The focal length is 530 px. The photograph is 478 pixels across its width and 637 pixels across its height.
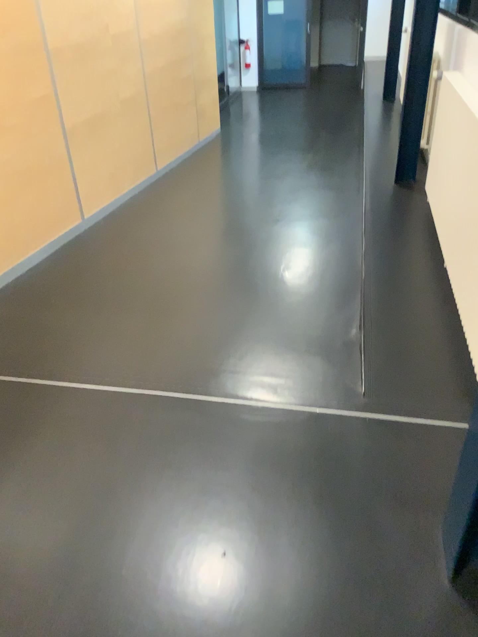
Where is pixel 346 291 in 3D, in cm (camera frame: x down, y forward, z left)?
(-11, 287, -59)

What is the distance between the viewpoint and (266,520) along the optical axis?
160cm

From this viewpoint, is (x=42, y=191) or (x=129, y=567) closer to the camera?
(x=129, y=567)

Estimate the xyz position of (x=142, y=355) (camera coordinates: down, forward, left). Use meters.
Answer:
(0.20, 2.37, 0.43)

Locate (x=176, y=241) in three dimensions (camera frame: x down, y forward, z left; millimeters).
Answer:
(-489, 3678, 426)

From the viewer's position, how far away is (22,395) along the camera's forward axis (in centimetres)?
216

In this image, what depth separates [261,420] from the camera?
196 centimetres

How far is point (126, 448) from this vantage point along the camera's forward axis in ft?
6.15

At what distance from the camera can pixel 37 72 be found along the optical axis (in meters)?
3.24

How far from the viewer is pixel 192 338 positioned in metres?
2.49

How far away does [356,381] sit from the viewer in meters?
2.14

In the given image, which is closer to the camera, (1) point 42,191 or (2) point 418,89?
(1) point 42,191

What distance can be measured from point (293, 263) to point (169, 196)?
6.27ft

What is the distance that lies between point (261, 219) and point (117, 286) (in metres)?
1.44

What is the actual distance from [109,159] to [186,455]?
10.5 feet

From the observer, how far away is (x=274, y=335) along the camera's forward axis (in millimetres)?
2486

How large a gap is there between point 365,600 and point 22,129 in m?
3.01

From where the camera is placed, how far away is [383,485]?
1688 millimetres

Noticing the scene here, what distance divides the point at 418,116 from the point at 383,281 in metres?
1.66

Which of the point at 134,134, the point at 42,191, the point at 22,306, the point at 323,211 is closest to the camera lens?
the point at 22,306

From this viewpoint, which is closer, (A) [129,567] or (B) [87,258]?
(A) [129,567]

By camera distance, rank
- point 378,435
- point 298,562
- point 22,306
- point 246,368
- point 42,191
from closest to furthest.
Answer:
1. point 298,562
2. point 378,435
3. point 246,368
4. point 22,306
5. point 42,191

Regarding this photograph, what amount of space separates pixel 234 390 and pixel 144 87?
3844 mm
